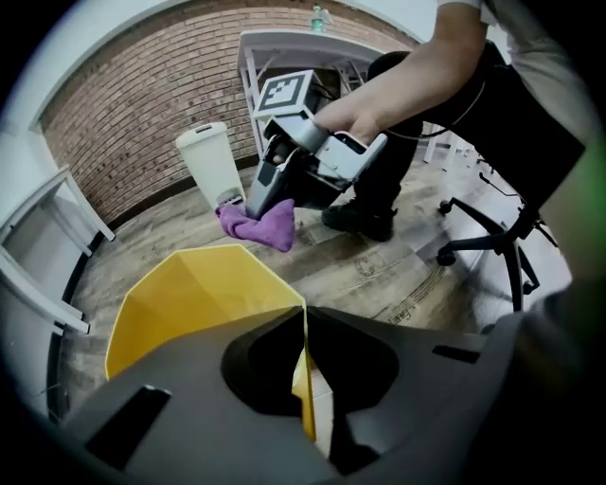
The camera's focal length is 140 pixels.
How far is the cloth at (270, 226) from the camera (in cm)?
18.3
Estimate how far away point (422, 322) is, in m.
0.291
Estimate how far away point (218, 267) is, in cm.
15.9
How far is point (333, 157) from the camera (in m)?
0.133
